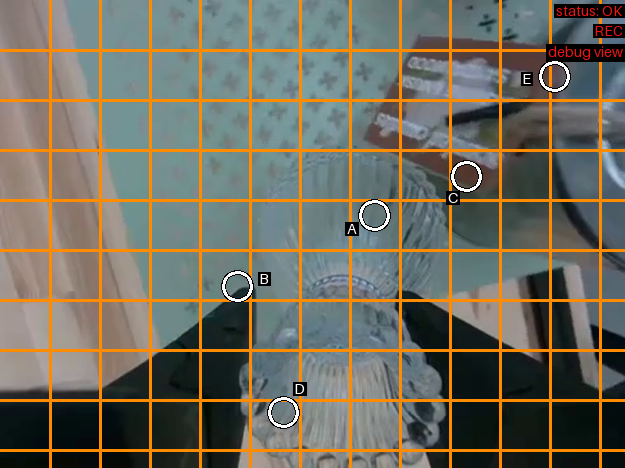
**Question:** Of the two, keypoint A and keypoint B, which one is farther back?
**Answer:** keypoint B

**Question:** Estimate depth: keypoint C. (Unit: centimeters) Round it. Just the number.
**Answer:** 13

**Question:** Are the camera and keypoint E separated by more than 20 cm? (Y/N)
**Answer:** N

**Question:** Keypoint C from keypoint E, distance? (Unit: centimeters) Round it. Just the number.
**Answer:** 3

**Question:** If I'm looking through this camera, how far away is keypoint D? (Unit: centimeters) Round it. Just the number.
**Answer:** 7

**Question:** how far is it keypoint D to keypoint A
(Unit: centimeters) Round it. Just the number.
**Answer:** 6

